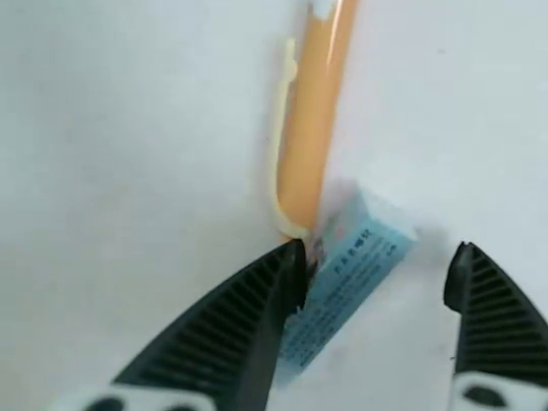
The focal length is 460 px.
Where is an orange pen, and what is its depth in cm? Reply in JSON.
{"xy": [303, 132], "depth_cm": 13.4}
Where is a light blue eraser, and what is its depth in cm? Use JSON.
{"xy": [364, 240], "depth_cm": 12.6}
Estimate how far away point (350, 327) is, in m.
0.16
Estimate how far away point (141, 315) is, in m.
0.16
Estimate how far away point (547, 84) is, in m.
0.13
